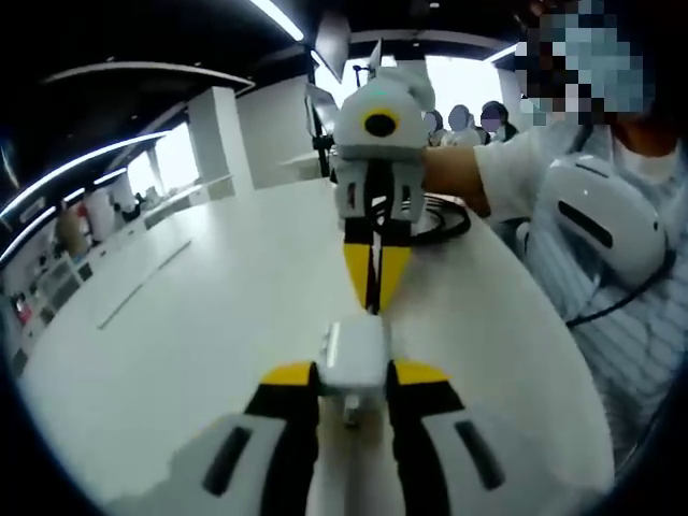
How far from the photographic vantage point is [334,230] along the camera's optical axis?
341 millimetres

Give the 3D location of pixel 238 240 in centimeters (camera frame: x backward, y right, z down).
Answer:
(-37.8, -20.2, -3.0)

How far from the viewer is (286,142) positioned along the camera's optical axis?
4395mm

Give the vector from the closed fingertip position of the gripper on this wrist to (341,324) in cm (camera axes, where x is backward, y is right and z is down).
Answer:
(-0.1, -0.2, -1.2)

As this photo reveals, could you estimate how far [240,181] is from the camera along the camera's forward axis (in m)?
4.04

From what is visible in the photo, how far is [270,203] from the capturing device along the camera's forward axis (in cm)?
58.1

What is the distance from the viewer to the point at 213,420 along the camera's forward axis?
10.2 centimetres

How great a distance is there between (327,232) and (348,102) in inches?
8.44

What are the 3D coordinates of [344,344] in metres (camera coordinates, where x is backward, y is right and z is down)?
(-0.111, -0.002, 0.045)

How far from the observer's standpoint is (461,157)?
324mm

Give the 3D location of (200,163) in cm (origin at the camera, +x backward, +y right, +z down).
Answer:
(-361.3, -302.4, -189.4)

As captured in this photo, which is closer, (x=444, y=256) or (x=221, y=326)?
(x=221, y=326)

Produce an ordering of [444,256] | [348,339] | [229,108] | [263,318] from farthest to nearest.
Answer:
[229,108] > [444,256] > [263,318] > [348,339]

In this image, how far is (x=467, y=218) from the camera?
0.29 metres

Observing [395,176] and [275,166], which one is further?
[275,166]

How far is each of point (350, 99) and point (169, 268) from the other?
416 mm

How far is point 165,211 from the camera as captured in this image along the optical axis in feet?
8.04

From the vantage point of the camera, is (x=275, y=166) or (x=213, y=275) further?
(x=275, y=166)

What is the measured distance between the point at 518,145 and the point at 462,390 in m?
0.34

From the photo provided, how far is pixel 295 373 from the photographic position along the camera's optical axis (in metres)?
0.09

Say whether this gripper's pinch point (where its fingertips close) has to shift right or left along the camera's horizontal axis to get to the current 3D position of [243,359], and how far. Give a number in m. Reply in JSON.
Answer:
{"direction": "left", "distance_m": 0.080}

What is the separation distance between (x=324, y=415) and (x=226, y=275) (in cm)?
23.1

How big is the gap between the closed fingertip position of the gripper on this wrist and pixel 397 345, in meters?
0.04

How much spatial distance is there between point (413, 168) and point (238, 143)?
491.5 cm

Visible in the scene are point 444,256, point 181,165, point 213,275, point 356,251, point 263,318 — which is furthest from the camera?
point 181,165

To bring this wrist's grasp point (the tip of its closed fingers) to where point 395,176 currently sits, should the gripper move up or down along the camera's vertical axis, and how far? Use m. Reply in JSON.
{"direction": "up", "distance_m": 0.118}

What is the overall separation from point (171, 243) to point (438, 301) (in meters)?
0.63
